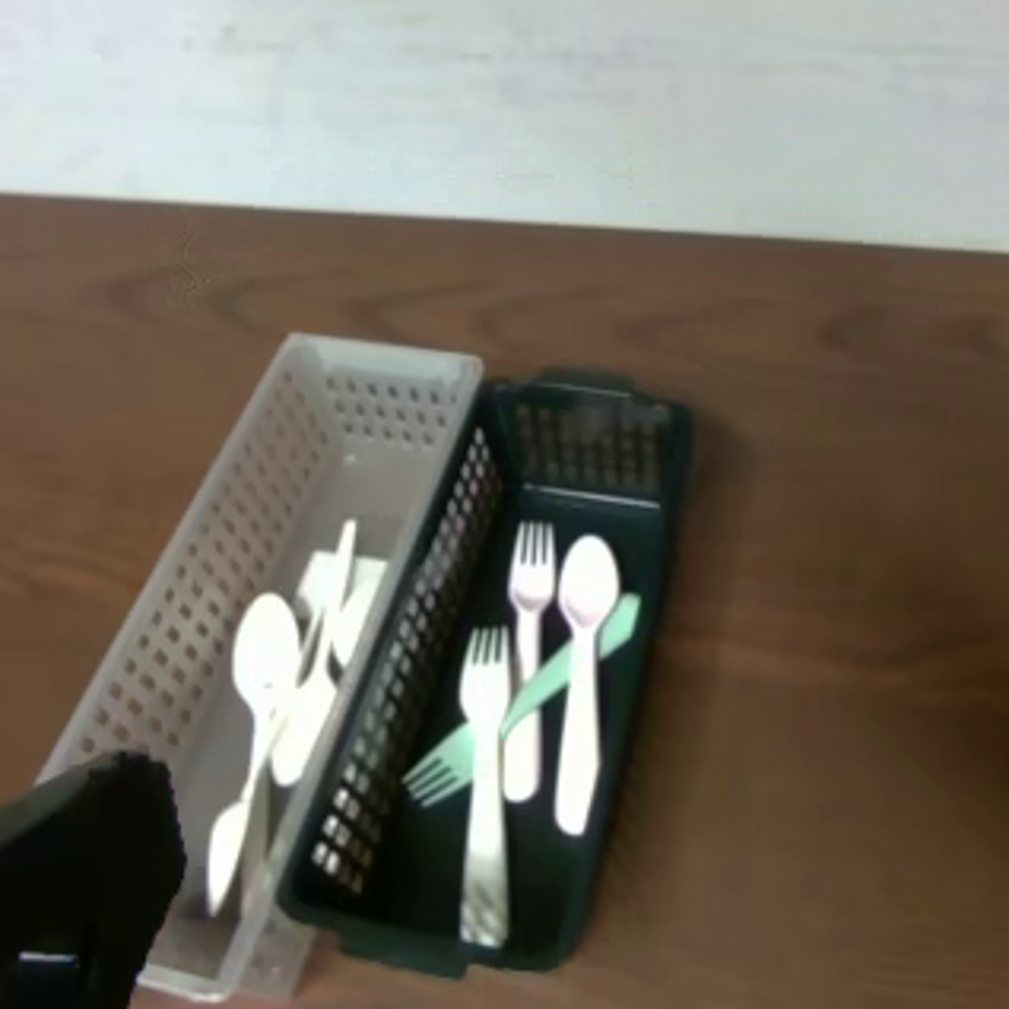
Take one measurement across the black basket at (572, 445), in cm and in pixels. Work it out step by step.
Physical size ≈ 30.0 cm
Opposite edges: (414, 968), (591, 375)
Size in the image = √((591 - 414)² + (968 - 375)²) = 619 px
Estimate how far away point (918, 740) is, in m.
0.53
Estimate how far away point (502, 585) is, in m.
0.59
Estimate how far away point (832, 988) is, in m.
0.47
